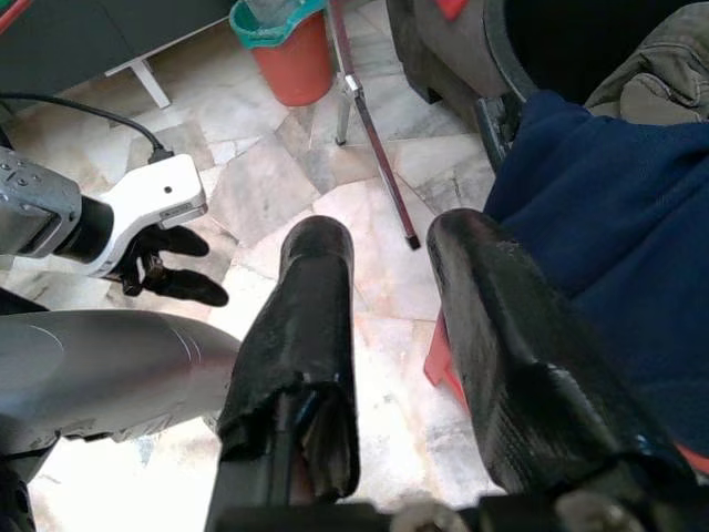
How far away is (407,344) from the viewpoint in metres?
0.78

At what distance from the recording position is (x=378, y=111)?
1094mm

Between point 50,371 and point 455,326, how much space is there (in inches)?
11.08

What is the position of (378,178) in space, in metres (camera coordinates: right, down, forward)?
(0.047, -0.158, 0.925)

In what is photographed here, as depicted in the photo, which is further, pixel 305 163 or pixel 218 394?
pixel 305 163

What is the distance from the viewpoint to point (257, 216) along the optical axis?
3.278 ft

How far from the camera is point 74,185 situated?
0.956 ft

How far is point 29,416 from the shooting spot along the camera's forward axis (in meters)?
0.26

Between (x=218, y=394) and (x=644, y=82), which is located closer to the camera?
(x=644, y=82)

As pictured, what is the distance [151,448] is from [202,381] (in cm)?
53.1

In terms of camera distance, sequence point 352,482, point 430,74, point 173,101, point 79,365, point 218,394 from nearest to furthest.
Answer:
point 352,482, point 79,365, point 218,394, point 430,74, point 173,101

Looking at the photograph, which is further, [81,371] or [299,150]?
[299,150]

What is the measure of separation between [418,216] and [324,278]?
819 mm

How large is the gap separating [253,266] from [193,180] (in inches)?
24.98

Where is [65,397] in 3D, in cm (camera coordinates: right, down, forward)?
(-18.3, 9.0, 28.1)

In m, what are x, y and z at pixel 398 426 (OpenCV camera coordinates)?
(0.070, 0.277, 0.725)

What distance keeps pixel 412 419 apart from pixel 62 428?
0.54 m

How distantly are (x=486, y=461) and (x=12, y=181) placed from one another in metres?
0.29

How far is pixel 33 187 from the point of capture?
0.868 ft

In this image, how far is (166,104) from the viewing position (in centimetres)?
139.9

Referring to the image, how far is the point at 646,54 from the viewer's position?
0.31 meters

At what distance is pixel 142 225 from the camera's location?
30.8cm

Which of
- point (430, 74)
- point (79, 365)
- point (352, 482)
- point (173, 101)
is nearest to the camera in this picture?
point (352, 482)
